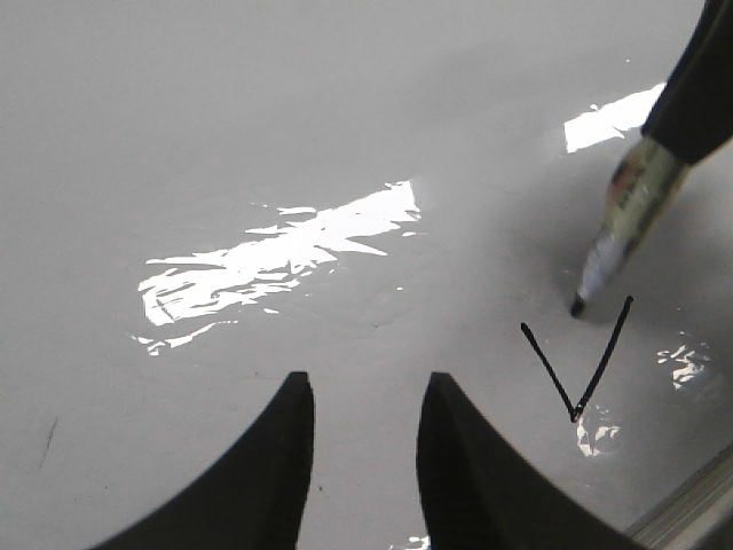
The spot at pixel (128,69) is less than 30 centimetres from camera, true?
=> yes
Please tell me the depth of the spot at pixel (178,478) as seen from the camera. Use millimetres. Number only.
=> 184
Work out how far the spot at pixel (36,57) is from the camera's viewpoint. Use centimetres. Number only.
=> 23.7
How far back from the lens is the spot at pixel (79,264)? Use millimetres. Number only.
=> 205
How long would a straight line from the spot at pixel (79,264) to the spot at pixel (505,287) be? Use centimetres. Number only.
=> 17.3
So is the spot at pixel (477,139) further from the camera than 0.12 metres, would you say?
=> yes
